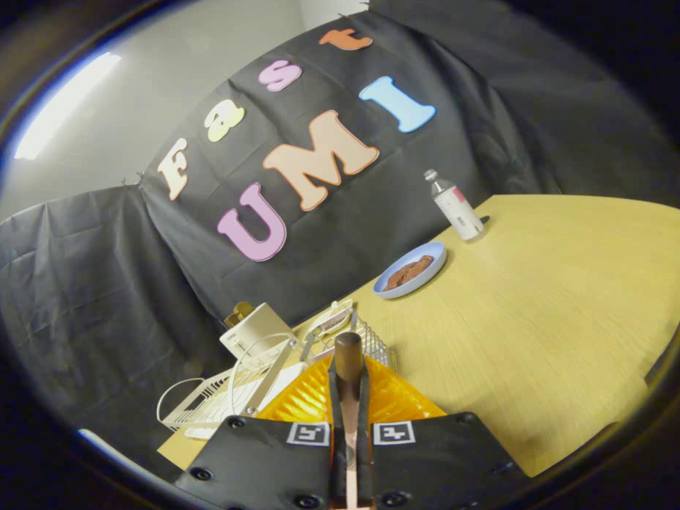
I need the actual distance from the spot at pixel (371,368) to the spot at pixel (257,246), not the on-screen one. [mm]

915 millimeters

I need the actual distance from the spot at pixel (362,140) to the spot at pixel (376,428), not the on-screen one. [mm]

894 millimeters

I need the actual distance from the spot at pixel (417,241) to the spot at pixel (425,92), not the on-screen one. [mm]

651 millimeters

How far from the camera would you say the spot at pixel (371,368) is, in mm?

119 millimeters

From this vantage point, how far off is the spot at pixel (425,92), in mm?

632 millimeters

